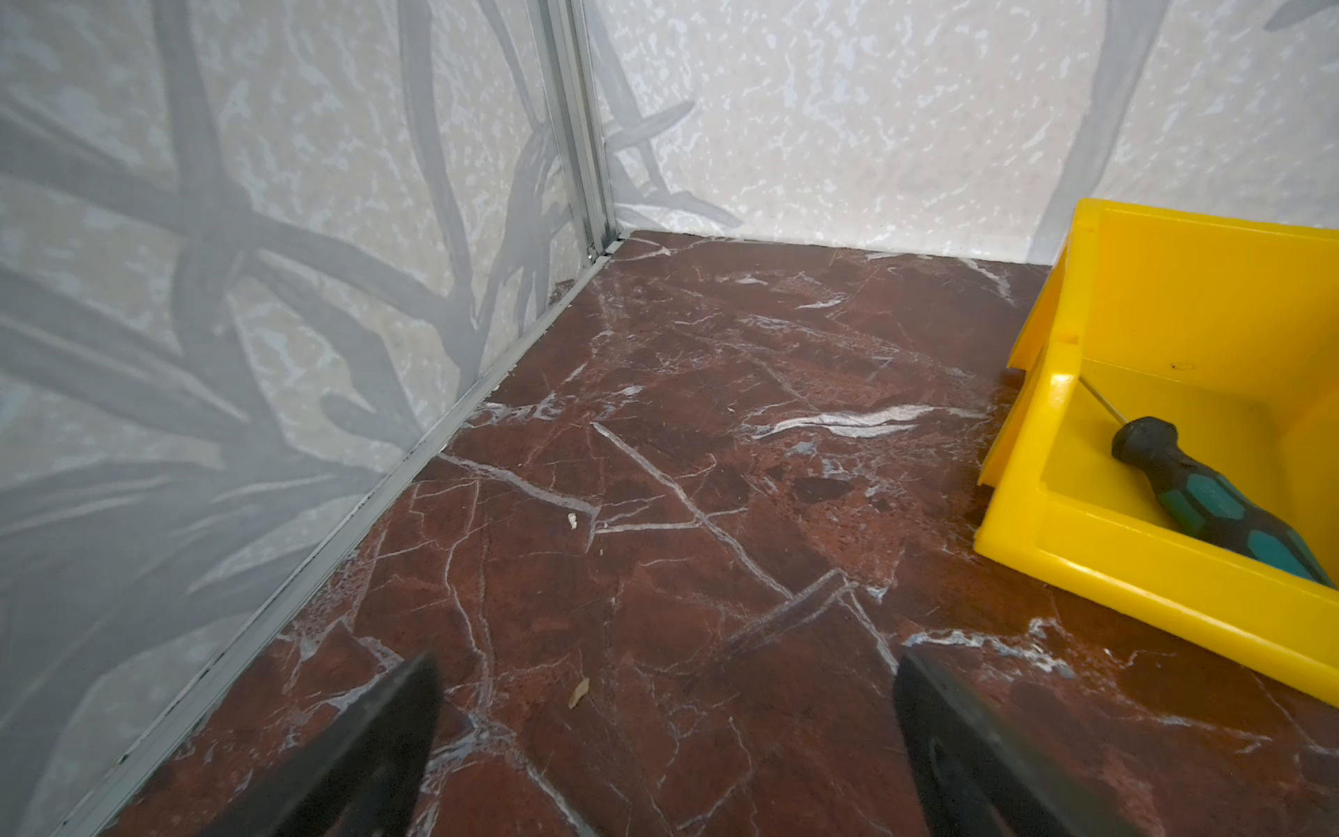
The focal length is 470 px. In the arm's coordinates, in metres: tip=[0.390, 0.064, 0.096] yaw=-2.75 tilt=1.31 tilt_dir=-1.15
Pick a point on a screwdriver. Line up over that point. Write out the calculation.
Screwdriver: at (1211, 510)
Going straight down, the gripper lands at: (686, 799)
Offset right in the image ≈ 0.203 m
Offset up in the image ≈ 0.072 m
Image right, in the arm's axes = (cos(yaw), sin(yaw)) = (cos(-2.75), sin(-2.75)) = (-0.924, -0.382)
Image up, in the arm's axes = (-sin(yaw), cos(yaw)) = (0.382, -0.924)
Move = offset right × image right + offset up × image up = 0.203 × (-0.924, -0.382) + 0.072 × (0.382, -0.924) = (-0.160, -0.144) m
New position = tip + move = (0.390, 0.064) + (-0.160, -0.144) = (0.230, -0.080) m
Length of the move = √((-0.160)² + (-0.144)²) = 0.215 m
Lined up to begin with (within 0.02 m)? 0.215 ≥ 0.02, so no
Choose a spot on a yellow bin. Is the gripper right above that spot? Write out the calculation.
Yellow bin: at (1188, 309)
Going straight down, the gripper lands at: (686, 799)
Offset right in the image ≈ 0.255 m
Offset up in the image ≈ 0.165 m
Image right, in the arm's axes = (cos(yaw), sin(yaw)) = (cos(-2.75), sin(-2.75)) = (-0.924, -0.382)
Image up, in the arm's axes = (-sin(yaw), cos(yaw)) = (0.382, -0.924)
Move = offset right × image right + offset up × image up = 0.255 × (-0.924, -0.382) + 0.165 × (0.382, -0.924) = (-0.173, -0.250) m
New position = tip + move = (0.390, 0.064) + (-0.173, -0.250) = (0.217, -0.186) m
Length of the move = √((-0.173)² + (-0.250)²) = 0.304 m
Lined up (within 0.02 m)? 0.304 ≥ 0.02, so no
